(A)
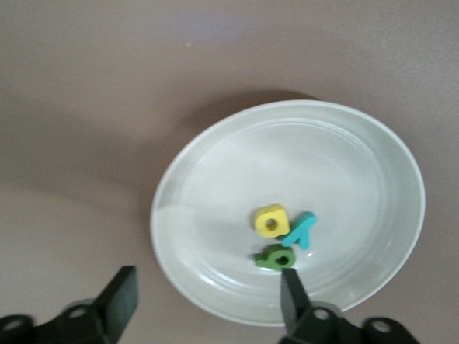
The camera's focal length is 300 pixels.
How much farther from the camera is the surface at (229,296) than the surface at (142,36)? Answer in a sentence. From the camera, the surface at (229,296) is more distant than the surface at (142,36) by 7.6 centimetres.
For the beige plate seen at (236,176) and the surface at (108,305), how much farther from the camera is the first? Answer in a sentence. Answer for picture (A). Taking the surface at (108,305) as the reference, the beige plate seen at (236,176) is farther away by 10.3 centimetres.
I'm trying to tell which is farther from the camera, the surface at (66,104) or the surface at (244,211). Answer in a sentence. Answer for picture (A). Checking the surface at (66,104) against the surface at (244,211), the farther from the camera turns out to be the surface at (244,211).
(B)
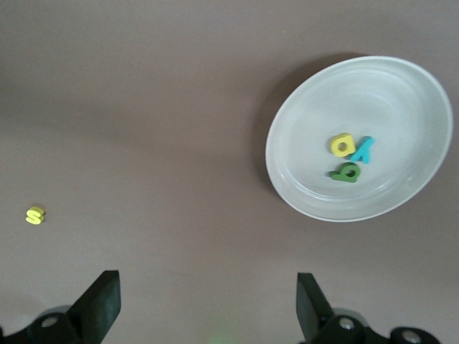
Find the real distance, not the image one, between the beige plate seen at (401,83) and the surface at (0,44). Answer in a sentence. Between the beige plate seen at (401,83) and the surface at (0,44), the distance is 41.8 centimetres.
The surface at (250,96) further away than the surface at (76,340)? yes
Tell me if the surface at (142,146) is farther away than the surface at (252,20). yes
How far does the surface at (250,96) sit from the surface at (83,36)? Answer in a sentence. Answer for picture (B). The Euclidean distance from the surface at (83,36) to the surface at (250,96) measures 18.2 centimetres.
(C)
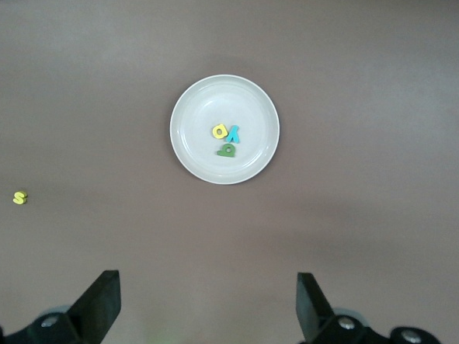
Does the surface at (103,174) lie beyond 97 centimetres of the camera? no
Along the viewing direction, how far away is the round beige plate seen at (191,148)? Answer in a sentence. The camera is separated from the round beige plate seen at (191,148) by 56.6 centimetres.
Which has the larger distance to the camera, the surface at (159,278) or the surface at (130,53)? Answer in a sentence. As for the surface at (159,278) and the surface at (130,53), the farther away is the surface at (159,278).
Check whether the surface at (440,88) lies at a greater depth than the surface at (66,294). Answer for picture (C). no
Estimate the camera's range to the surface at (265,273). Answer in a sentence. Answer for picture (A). The distance between the lens and the surface at (265,273) is 26.4 centimetres.
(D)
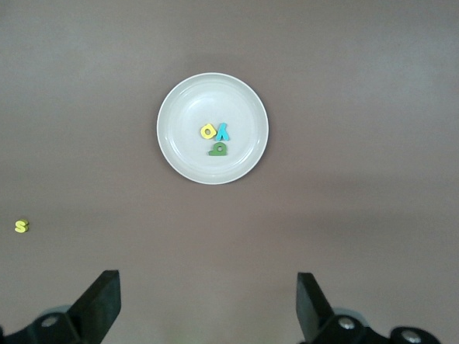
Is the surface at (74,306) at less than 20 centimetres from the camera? yes
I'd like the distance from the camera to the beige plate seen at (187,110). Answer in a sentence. From the lens, the beige plate seen at (187,110) is about 54.3 centimetres away.
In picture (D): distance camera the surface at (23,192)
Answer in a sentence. The distance between the camera and the surface at (23,192) comes out to 58.3 centimetres.
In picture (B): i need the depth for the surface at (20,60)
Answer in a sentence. The distance between the lens and the surface at (20,60) is 31.9 centimetres.
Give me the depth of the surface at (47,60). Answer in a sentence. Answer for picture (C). The surface at (47,60) is at a depth of 54.3 centimetres.
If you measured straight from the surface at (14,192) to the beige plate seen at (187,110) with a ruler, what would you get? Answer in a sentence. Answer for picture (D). Measured in 3D, the distance from the surface at (14,192) to the beige plate seen at (187,110) is 37.8 centimetres.
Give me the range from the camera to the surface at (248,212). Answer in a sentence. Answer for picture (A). In camera coordinates, the surface at (248,212) has a depth of 23.7 centimetres.
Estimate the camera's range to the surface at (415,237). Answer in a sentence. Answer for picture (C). The photo places the surface at (415,237) at a depth of 60.8 centimetres.
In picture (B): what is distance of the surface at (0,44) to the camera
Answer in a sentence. The distance between the camera and the surface at (0,44) comes out to 31.2 centimetres.
